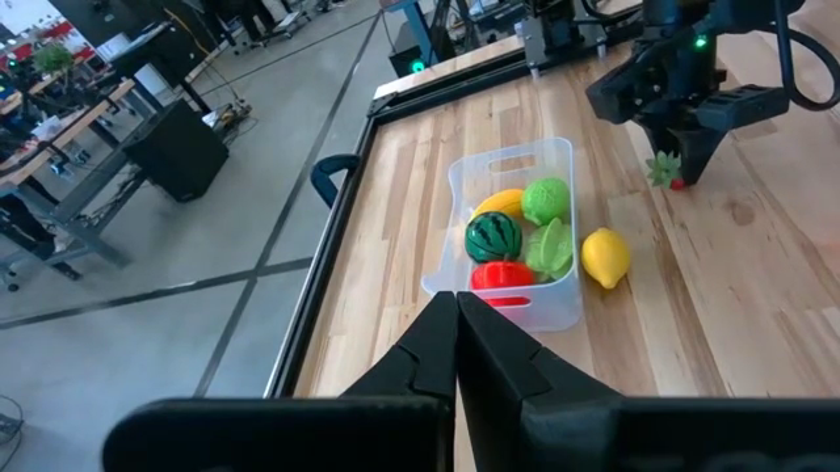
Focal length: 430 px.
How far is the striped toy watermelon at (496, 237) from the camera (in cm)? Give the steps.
Real span ≈ 5.8 cm
Edges: (465, 237), (521, 237)
Apparent span = 521 − 465 = 56 px
Depth = focal length × real span ÷ apparent span = 430 × 5.8 ÷ 56 = 44.5 cm
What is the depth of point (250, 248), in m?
2.19
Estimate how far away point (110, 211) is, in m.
2.79
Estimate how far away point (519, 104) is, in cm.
67.2
